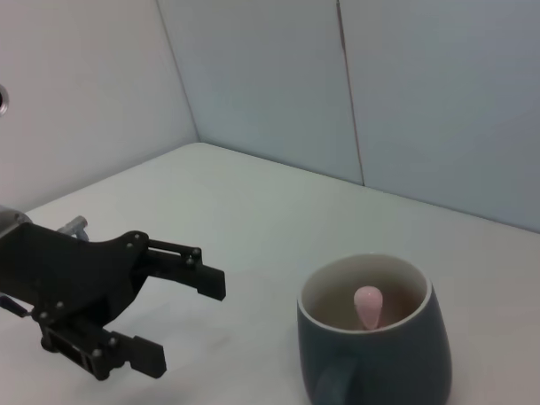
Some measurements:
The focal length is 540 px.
What distance is pixel (x=50, y=32) from the camera at, in cm? Tell me briefly. Answer: Somewhere near 77.3 cm.
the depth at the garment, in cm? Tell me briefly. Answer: I don't see the garment anywhere in the frame.
What's the 3D distance pixel (x=76, y=109) to pixel (x=323, y=353), in cm? Tell me briefly. Answer: Around 64.3 cm.
Estimate the distance from the camera to the cup. (Unit: cm) Tell me briefly. Answer: About 30.2 cm from the camera.
